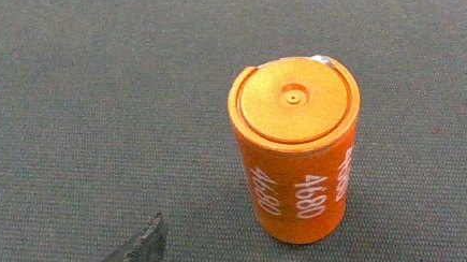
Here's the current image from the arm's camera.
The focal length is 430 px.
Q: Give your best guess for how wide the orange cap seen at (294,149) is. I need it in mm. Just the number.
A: 42
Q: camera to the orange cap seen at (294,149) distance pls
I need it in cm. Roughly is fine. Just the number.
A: 14
